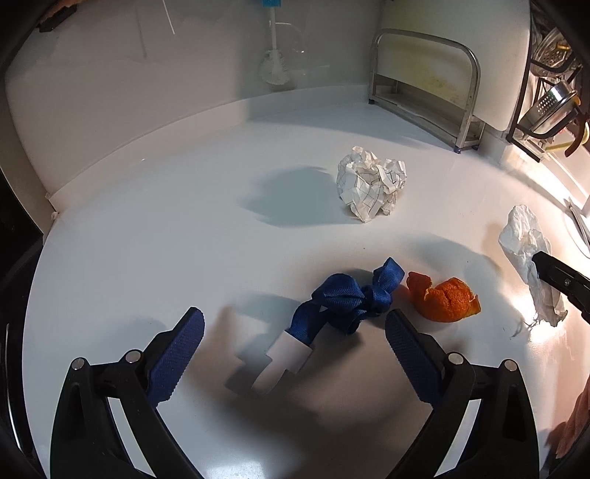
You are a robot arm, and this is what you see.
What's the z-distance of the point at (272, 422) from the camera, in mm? 92 mm
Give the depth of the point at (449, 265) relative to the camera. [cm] 14.4 cm
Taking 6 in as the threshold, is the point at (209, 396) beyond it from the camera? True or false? False
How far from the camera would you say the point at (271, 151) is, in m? 0.252 m
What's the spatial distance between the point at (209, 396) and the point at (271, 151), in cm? 24.9 cm
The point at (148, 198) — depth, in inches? 8.6 in
